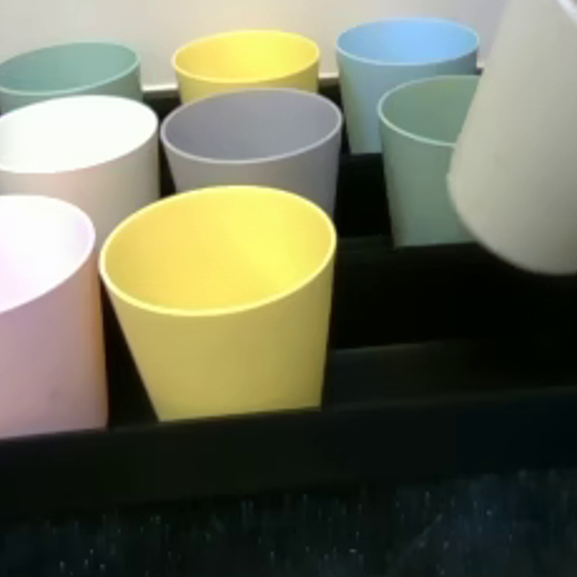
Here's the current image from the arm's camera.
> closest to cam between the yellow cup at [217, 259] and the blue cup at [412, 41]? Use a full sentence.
Comparing the yellow cup at [217, 259] with the blue cup at [412, 41], the nearer to the camera is the yellow cup.
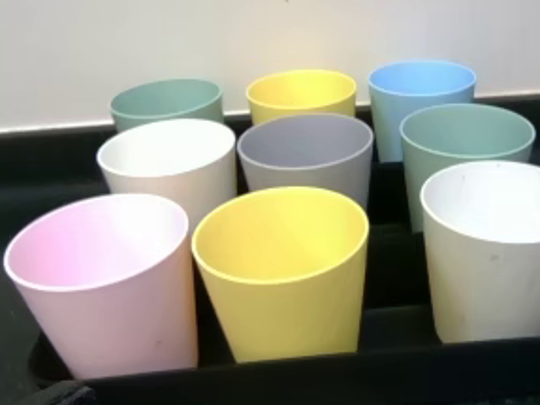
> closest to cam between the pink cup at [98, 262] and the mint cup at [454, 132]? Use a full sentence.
Comparing the pink cup at [98, 262] with the mint cup at [454, 132], the nearer to the camera is the pink cup.
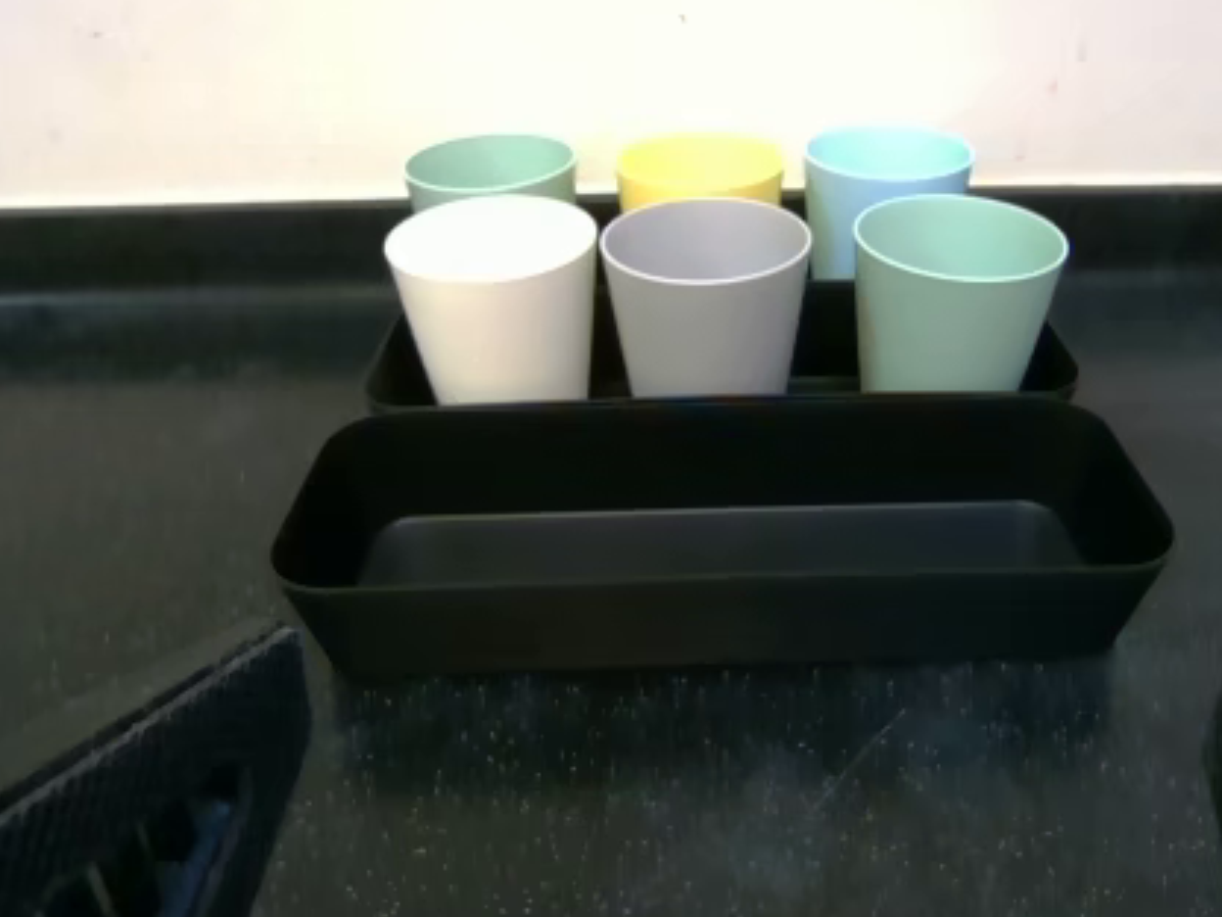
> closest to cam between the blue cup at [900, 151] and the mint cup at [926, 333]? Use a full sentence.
Comparing the blue cup at [900, 151] with the mint cup at [926, 333], the nearer to the camera is the mint cup.
